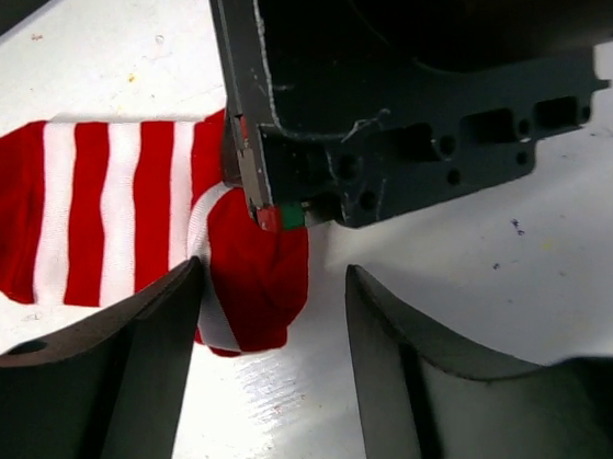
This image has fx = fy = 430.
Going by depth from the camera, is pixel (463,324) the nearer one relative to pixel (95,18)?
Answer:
yep
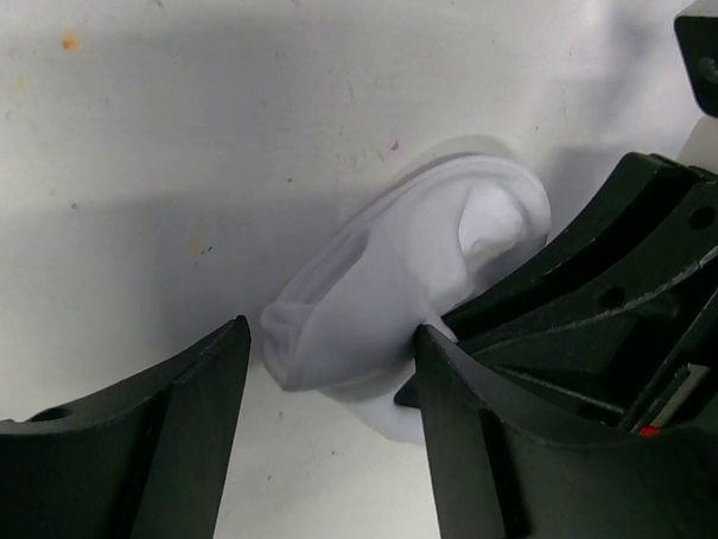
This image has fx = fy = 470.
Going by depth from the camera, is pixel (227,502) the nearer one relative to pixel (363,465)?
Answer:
yep
